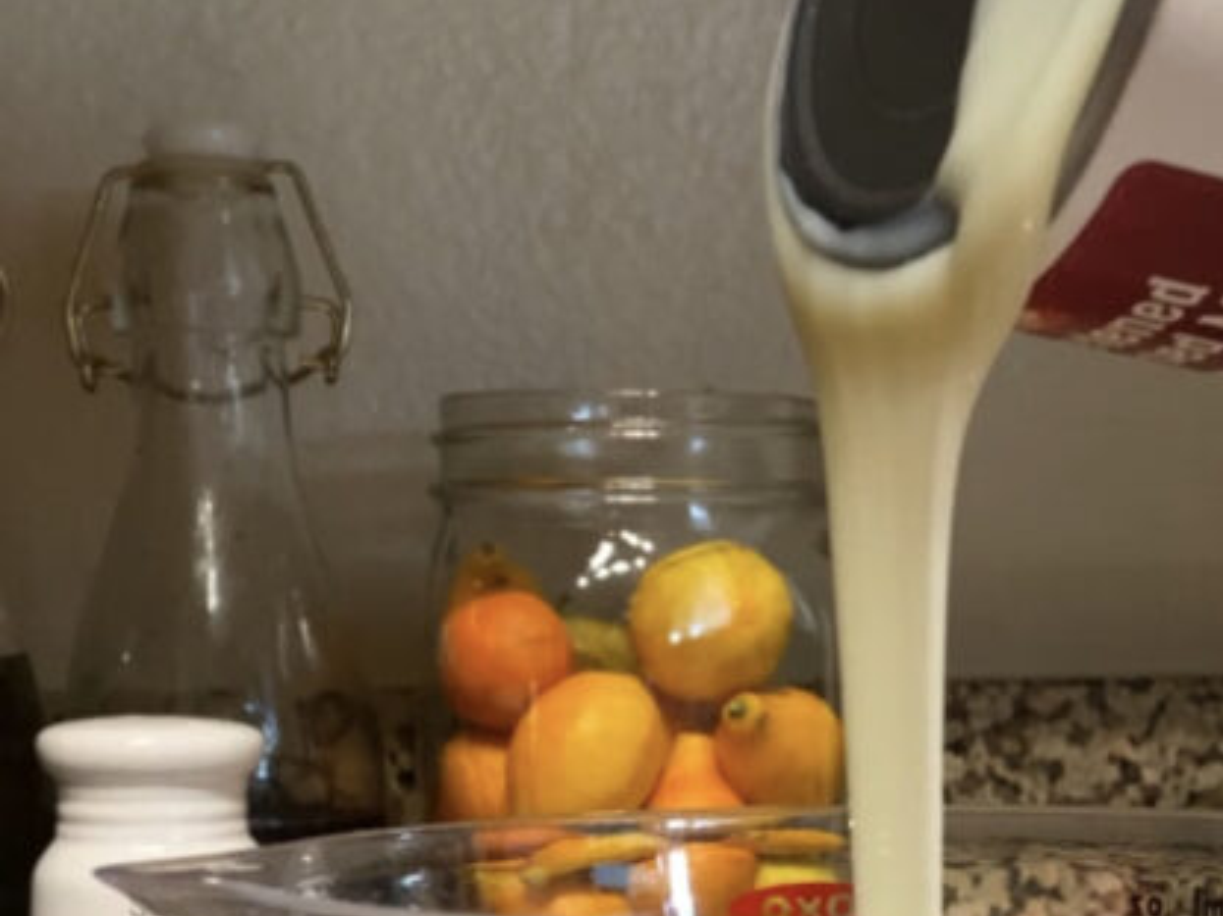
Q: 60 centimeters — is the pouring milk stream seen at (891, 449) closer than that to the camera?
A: Yes
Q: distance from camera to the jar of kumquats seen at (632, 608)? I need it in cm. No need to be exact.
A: 63 centimeters
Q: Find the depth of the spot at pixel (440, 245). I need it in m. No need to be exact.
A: 0.68 meters
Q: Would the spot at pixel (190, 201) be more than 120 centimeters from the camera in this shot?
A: No
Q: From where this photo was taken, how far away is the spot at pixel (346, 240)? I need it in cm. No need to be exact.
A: 67 centimeters
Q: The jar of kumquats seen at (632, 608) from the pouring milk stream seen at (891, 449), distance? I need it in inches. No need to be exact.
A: 7 inches
